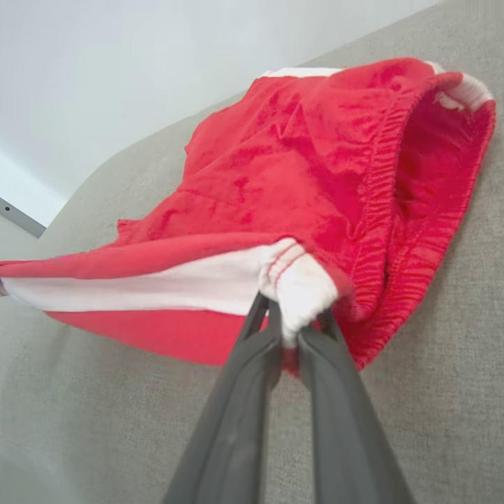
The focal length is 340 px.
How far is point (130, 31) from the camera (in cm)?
61.4
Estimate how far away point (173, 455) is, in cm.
19.3
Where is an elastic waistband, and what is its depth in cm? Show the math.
Location: (386, 182)
Endpoints: (364, 205), (453, 234)
Apparent span = √((453 - 364)² + (234 - 205)²) = 94 px
Actual span ≈ 4.4 cm
Distance = focal length · actual span / apparent span = 340 · 4.4 / 94 = 15.9 cm
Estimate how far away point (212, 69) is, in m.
0.639
